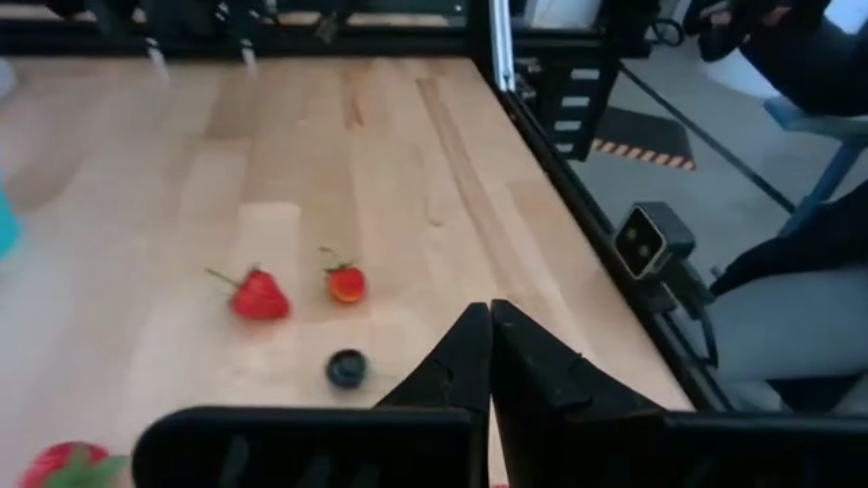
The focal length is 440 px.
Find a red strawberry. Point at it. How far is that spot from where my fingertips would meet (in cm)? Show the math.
Where the fingertips would meet: at (478, 325), depth ≈ 11.0 cm
Red strawberry: at (258, 302), depth ≈ 27.3 cm
Forward = object depth - fingertip depth = 27.3 - 11.0 = 16.3 cm
Right of the fingertips ≈ -12.2 cm
Down from the fingertips ≈ 1.5 cm
Distance = √(forward² + right² + down²) = √(16.3² + (-12.2)² + 1.5²) = 20.4 cm
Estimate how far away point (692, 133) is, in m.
2.486
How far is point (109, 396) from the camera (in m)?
0.242
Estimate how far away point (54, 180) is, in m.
0.368
